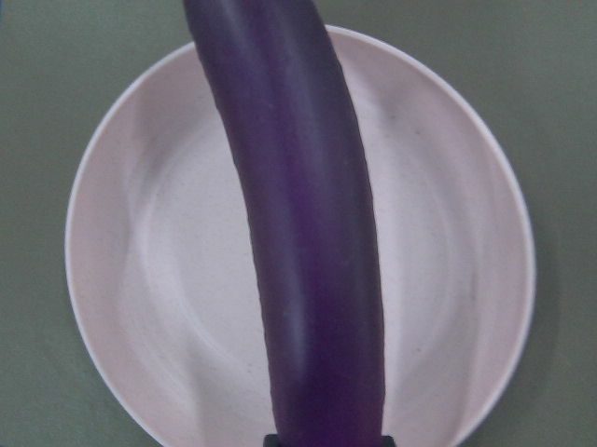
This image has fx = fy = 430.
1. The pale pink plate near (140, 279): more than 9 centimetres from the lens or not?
yes
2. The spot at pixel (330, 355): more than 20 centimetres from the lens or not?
no
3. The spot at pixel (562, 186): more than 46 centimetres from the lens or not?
no
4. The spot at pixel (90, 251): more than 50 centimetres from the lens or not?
no
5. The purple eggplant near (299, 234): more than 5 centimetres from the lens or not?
yes
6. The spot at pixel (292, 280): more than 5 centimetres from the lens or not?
yes
